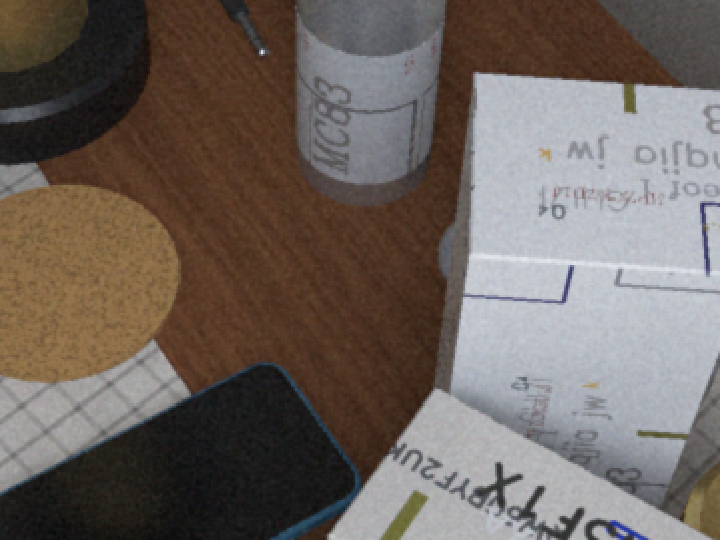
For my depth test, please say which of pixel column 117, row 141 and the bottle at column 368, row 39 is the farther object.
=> pixel column 117, row 141
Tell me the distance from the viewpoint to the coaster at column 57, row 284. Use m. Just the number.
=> 0.660
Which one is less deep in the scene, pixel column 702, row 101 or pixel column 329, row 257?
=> pixel column 702, row 101
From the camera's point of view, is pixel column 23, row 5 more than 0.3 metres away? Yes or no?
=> Yes
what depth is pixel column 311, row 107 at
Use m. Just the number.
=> 0.661
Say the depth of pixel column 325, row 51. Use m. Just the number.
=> 0.628
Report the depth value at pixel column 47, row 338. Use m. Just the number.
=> 0.644
